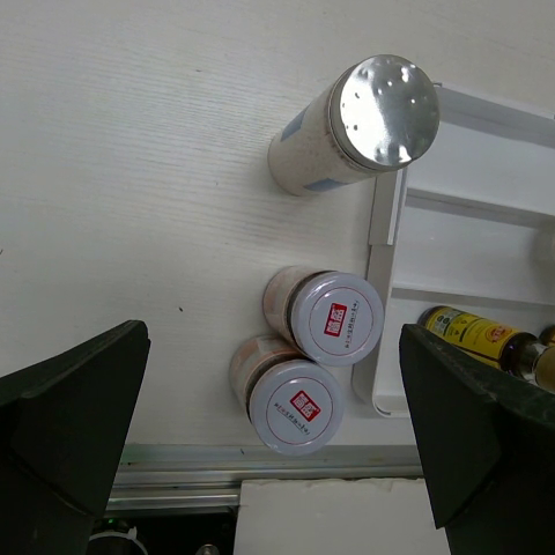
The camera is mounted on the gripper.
(1) Which sits further from the lens, the white tray or the white shaker jar seen at (374, 120)?
A: the white shaker jar
B: the white tray
Solution: B
(2) Would a ruler show the lid seen at (297, 405) as wider than 30mm?
A: No
B: Yes
Solution: B
(3) Distance from the white tray seen at (464, 222) to the lid seen at (297, 405)?
A: 240mm
B: 527mm
C: 109mm
D: 1158mm
Solution: A
(4) Give me the width of the white shaker jar seen at (374, 120), please.
A: 55mm
B: 6mm
C: 13mm
D: 27mm
Solution: A
